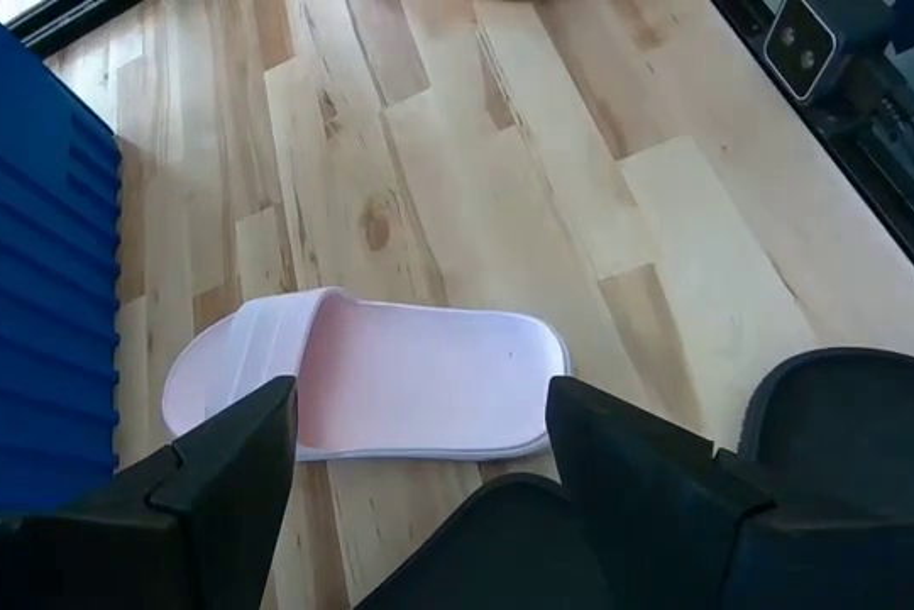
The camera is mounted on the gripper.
The pink slide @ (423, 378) lies at roughly 11.5 inches from the camera.
